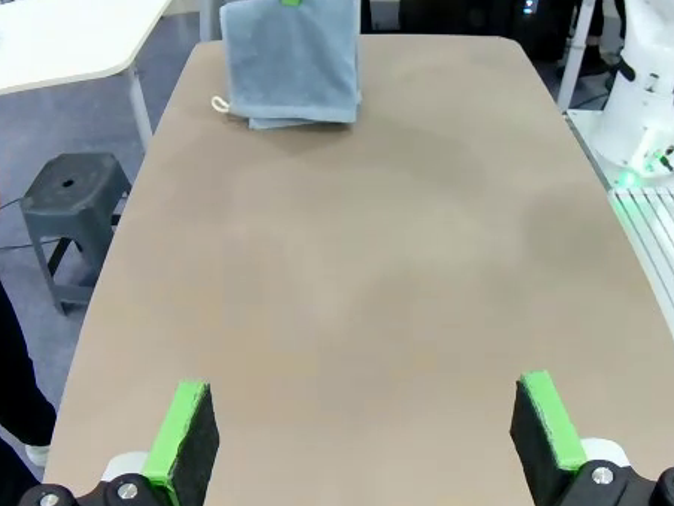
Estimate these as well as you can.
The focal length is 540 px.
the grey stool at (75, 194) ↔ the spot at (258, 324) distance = 1085 millimeters
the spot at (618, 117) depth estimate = 831 millimeters
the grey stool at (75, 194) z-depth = 1356 millimeters
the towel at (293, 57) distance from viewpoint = 672 millimeters
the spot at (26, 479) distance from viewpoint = 807 millimeters
